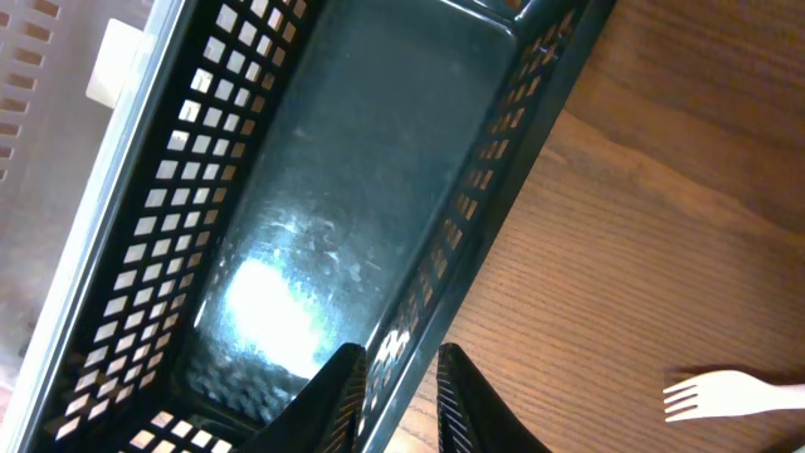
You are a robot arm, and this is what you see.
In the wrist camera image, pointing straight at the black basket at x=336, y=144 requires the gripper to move up.
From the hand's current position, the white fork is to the right.
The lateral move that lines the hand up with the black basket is 3.5 centimetres to the left.
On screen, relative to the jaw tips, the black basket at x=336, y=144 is higher.
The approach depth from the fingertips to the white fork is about 9.1 centimetres.
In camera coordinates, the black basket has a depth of 22.1 centimetres.
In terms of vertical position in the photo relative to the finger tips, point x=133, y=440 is further down.
